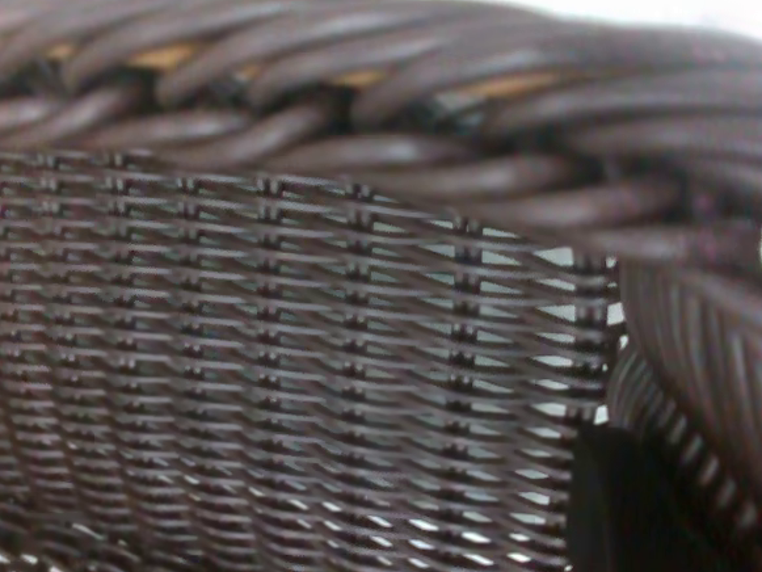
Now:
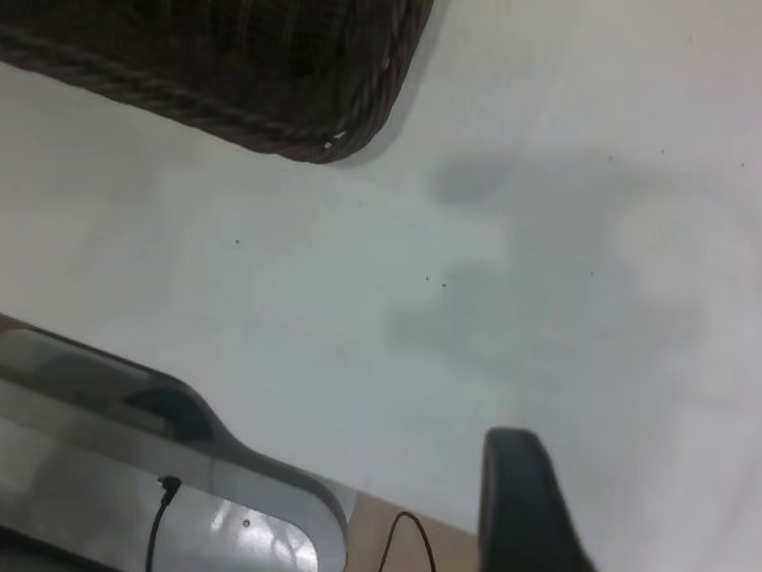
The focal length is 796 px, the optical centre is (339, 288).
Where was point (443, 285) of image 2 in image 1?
out of view
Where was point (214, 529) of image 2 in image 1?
out of view
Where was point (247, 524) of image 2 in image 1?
out of view
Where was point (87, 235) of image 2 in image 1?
out of view
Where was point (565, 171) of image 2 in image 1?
out of view
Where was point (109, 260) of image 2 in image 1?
out of view
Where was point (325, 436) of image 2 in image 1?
out of view
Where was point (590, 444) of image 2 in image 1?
out of view
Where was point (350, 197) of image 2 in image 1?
out of view
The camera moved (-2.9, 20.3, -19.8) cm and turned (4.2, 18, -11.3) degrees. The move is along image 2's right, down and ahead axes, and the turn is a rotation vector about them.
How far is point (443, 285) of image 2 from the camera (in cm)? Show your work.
Match in image 1: out of view, so can't triangulate
Depth ≈ 43.8 cm
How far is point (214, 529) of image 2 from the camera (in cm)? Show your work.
Match in image 1: out of view, so can't triangulate
Depth ≈ 79.4 cm
